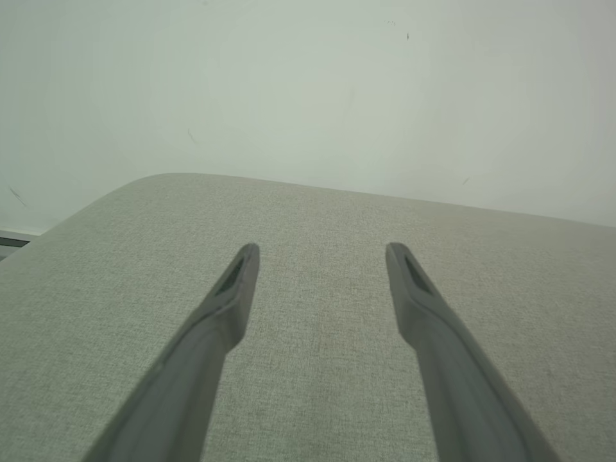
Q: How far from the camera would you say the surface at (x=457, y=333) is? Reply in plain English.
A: Estimated at 6.9 cm.
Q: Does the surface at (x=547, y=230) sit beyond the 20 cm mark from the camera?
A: Yes
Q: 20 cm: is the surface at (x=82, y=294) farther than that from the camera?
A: Yes
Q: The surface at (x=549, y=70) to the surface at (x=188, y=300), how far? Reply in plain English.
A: Somewhere around 71.2 cm.
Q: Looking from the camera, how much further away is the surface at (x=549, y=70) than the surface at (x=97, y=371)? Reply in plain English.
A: Looks like 34.7 cm.
